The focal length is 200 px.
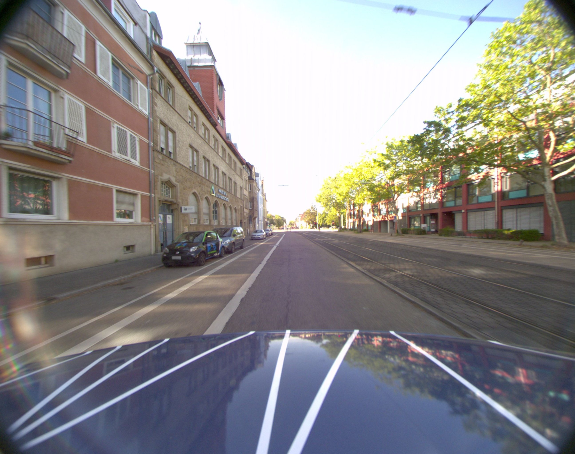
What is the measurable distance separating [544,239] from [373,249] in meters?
15.3

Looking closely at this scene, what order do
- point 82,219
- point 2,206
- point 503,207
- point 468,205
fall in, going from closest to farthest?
point 2,206, point 82,219, point 503,207, point 468,205

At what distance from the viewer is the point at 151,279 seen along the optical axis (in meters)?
7.16

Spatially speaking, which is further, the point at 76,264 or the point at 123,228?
the point at 123,228

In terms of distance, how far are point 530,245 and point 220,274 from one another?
20989 millimetres

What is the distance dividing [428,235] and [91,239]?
33.4 m

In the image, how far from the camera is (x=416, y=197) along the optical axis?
1280 inches

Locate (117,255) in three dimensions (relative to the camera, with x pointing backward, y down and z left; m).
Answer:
(-9.56, 1.24, 8.10)

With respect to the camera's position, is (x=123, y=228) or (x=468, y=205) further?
(x=468, y=205)

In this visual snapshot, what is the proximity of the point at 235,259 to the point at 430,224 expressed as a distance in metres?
30.4

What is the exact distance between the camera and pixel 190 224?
17.2 meters

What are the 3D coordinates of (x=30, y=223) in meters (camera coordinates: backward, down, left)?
(-6.59, -0.19, 8.41)

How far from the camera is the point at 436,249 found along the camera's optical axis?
42.7 ft

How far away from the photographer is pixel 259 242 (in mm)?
23324

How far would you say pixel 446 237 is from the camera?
2302cm

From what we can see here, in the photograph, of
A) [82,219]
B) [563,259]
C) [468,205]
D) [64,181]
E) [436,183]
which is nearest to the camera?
[64,181]

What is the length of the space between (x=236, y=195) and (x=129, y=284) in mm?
26178

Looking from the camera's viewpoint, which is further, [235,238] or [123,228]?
[235,238]

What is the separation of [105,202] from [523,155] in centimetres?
2638

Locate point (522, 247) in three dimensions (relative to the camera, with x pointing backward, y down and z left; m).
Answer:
(-13.05, 1.19, -15.11)

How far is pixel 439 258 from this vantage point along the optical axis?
29.6 feet

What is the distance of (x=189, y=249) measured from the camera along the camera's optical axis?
8489mm

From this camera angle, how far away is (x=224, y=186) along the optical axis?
1016 inches
